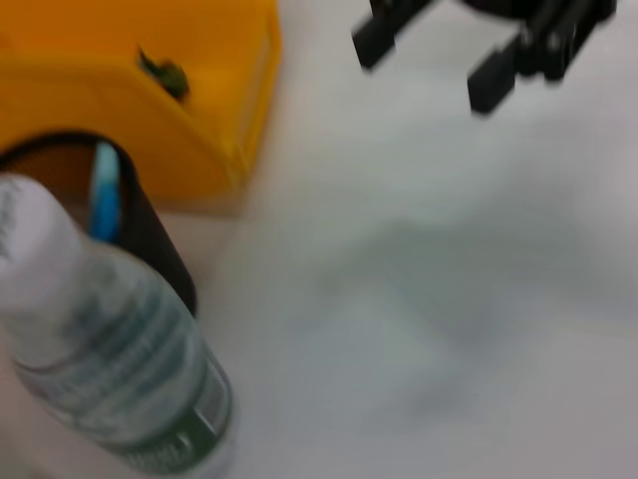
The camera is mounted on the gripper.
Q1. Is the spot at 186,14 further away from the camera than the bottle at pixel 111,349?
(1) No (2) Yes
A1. 2

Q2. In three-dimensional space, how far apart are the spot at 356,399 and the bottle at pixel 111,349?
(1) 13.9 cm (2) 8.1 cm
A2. 1

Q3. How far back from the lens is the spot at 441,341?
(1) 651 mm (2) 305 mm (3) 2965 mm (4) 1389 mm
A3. 2

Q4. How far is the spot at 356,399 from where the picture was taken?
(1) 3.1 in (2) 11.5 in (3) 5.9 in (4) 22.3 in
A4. 2

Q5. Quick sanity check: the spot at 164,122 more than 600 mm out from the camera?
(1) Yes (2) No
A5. 2

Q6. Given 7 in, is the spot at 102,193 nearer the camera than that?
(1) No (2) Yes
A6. 1

